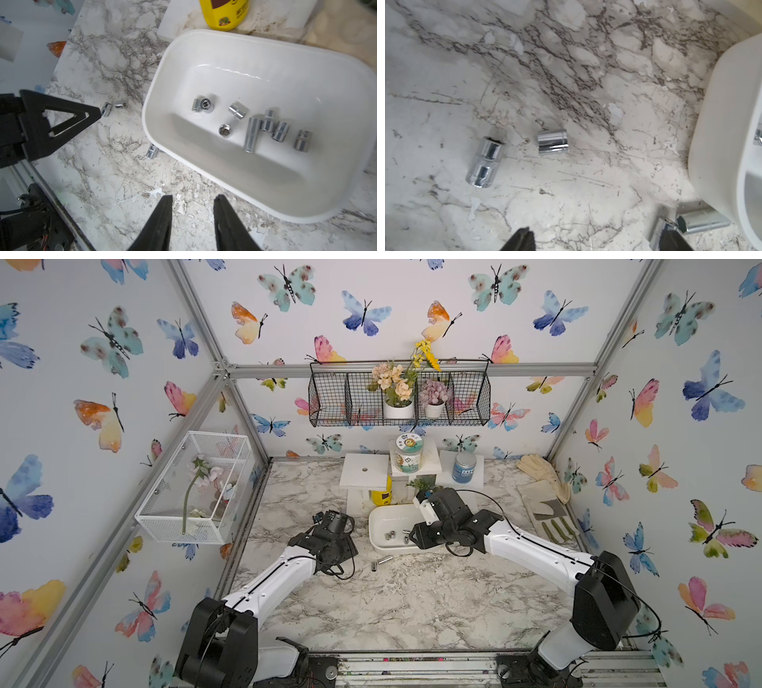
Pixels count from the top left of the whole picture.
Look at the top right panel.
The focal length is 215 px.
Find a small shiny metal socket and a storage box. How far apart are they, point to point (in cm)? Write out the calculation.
Small shiny metal socket: pixel (553, 141), depth ~ 15.0 cm
Storage box: pixel (715, 121), depth ~ 16.3 cm
Gap across the image ~ 12.0 cm
Depth gap = 16.3 - 15.0 = 1.3 cm
Straight-line distance = sqrt(gap across the image**2 + depth gap**2) = sqrt(12.0**2 + 1.3**2) = 12.1 cm
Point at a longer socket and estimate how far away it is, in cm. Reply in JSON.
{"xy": [702, 218], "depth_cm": 18.9}
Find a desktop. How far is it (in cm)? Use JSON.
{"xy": [402, 38], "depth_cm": 13.8}
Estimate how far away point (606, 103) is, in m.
0.175
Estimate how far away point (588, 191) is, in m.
0.175
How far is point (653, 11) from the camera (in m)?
0.181
